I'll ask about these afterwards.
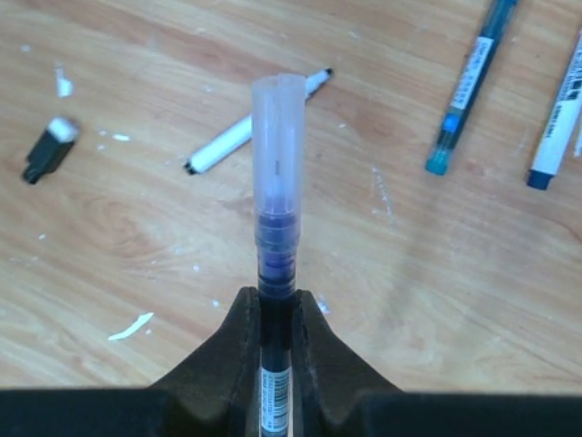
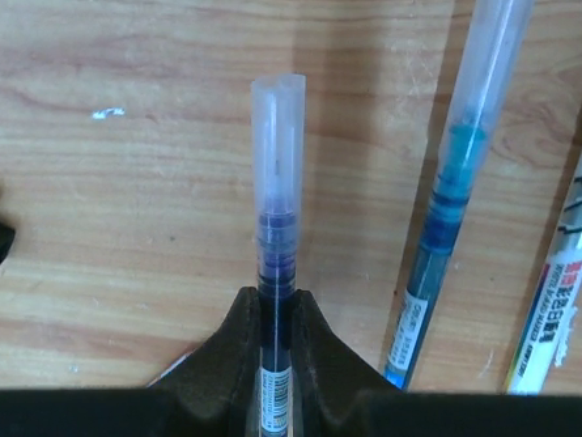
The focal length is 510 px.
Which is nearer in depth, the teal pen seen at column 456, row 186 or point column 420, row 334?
I'd say the teal pen seen at column 456, row 186.

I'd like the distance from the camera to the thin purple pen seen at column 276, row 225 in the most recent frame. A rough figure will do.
It's about 12 cm away.

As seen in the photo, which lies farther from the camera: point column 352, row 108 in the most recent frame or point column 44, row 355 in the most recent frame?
Point column 44, row 355 in the most recent frame is further.

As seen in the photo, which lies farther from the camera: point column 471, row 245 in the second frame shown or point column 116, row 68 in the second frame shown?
I'd go with point column 471, row 245 in the second frame shown.

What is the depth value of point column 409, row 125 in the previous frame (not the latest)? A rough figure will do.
Maybe 24 cm.

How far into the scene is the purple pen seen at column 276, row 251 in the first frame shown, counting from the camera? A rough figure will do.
I'd estimate 12 cm.

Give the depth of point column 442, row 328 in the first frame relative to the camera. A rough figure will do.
About 25 cm.

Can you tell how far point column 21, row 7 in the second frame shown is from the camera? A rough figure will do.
About 12 cm from the camera.

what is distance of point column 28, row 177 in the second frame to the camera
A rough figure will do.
It's about 15 cm away.

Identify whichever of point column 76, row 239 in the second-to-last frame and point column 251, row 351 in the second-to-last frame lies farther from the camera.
It would be point column 76, row 239 in the second-to-last frame.

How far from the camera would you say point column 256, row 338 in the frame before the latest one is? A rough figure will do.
10 cm from the camera.

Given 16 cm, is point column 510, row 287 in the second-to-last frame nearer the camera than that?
no

